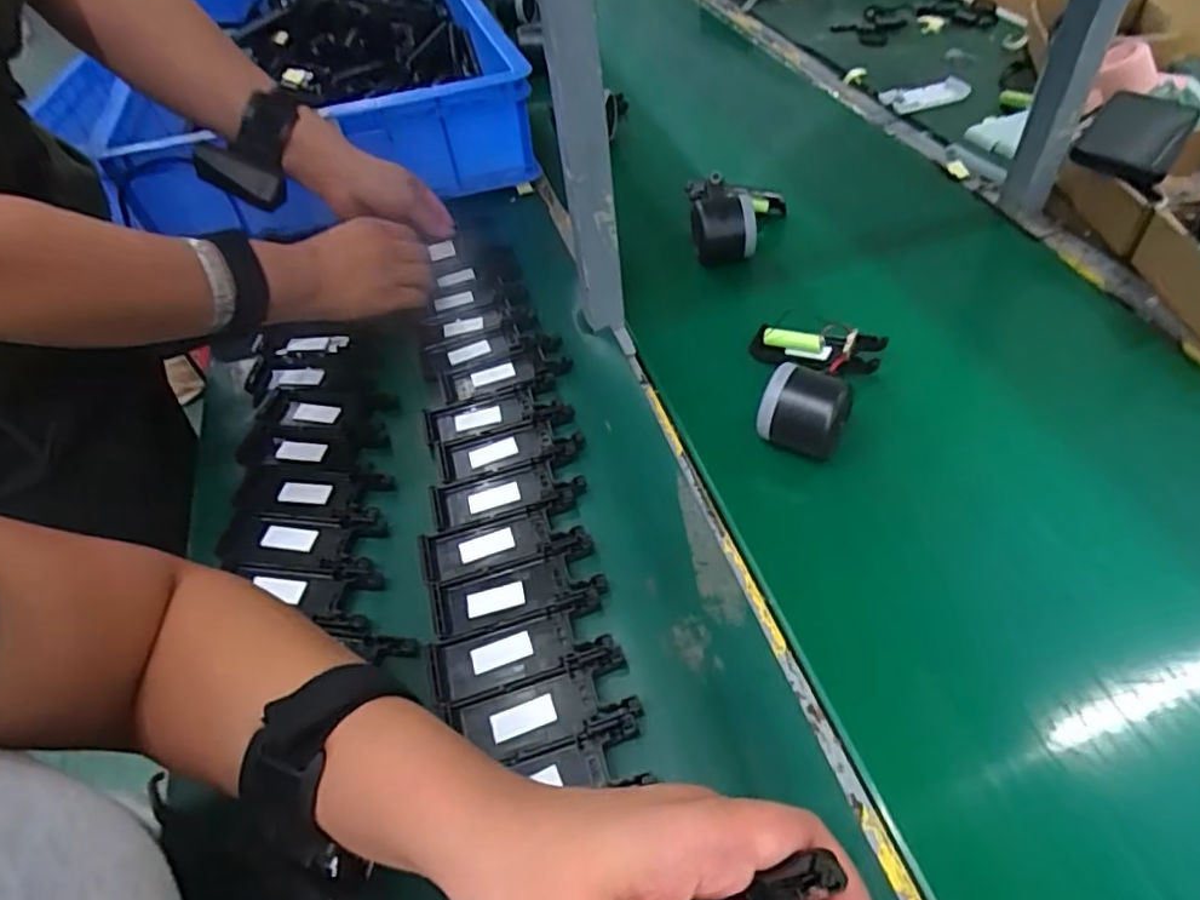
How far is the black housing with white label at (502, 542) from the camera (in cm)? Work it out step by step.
Opposite edges: (424, 565), (576, 527)
Actual size ≈ 10.3 cm
Size in the image = √((576 - 424)² + (565 - 527)²) = 157 px
Focal length ≈ 710 px
Depth = focal length × actual size / size in the image = 710 × 10.3 / 157 = 46.6 cm
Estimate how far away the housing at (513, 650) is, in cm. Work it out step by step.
Opposite edges: (432, 678), (576, 637)
Actual size ≈ 8.7 cm
Size in the image = √((576 - 432)² + (678 - 637)²) = 150 px
Depth = focal length × actual size / size in the image = 710 × 8.7 / 150 = 41.2 cm
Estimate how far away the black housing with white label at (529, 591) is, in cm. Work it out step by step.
Opposite edges: (434, 617), (605, 578)
Actual size ≈ 10.9 cm
Size in the image = √((605 - 434)² + (617 - 578)²) = 175 px
Depth = focal length × actual size / size in the image = 710 × 10.9 / 175 = 44.2 cm
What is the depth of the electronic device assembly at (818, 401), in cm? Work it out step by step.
Opposite edges: (749, 346), (886, 345)
Actual size ≈ 10.5 cm
Size in the image = √((886 - 749)² + (346 - 345)²) = 137 px
Depth = focal length × actual size / size in the image = 710 × 10.5 / 137 = 54.4 cm
